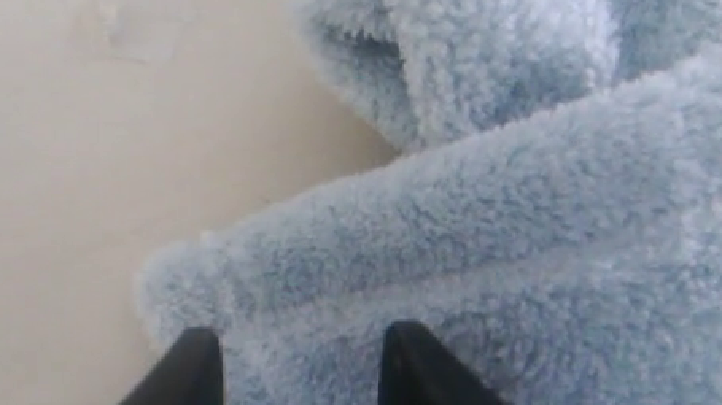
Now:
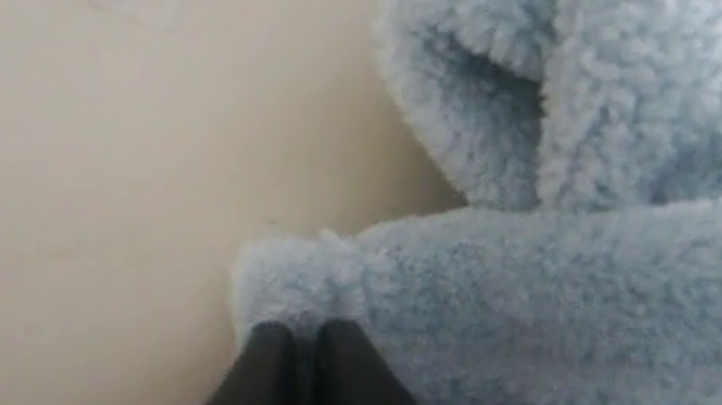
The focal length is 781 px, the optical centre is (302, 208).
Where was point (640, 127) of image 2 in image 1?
[456, 69]
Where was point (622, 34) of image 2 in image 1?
[422, 0]
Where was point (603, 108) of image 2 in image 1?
[428, 59]
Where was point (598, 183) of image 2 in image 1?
[444, 121]
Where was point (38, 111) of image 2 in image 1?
[70, 137]
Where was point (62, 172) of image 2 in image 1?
[90, 178]
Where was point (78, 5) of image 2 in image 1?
[94, 56]
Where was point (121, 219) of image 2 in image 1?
[136, 208]
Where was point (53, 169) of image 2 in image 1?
[83, 177]
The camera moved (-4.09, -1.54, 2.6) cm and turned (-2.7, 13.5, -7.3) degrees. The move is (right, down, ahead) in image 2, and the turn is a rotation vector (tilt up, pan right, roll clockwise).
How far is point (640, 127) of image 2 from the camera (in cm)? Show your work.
Same point in image 1: (456, 69)
Lens distortion: small
With the camera's turn undone = (456, 69) rotated by (2.7, -13.5, 7.3) degrees = (289, 43)
Parallax in x = 289 - 640 = -351 px
Pixels from centre = 289 - 302 = -13 px
Depth = (focal length × move right - pixels from centre × move ahead) / parallax = (781 × (-4.09) - (-13) × 2.6) / (-351) = (-3194.29 - (-33.8)) / (-351) = -3160.49 / (-351) = 9.0 cm
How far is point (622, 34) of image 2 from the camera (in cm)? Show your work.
Same point in image 1: (422, 0)
Lens distortion: small
With the camera's turn undone = (422, 0) rotated by (2.7, -13.5, 7.3) degrees = (266, -32)
Parallax in x = 266 - 622 = -356 px
Pixels from centre = 266 - 302 = -36 px
Depth = (focal length × move right - pixels from centre × move ahead) / parallax = (781 × (-4.09) - (-36) × 2.6) / (-356) = (-3194.29 - (-93.6)) / (-356) = -3100.69 / (-356) = 8.7 cm
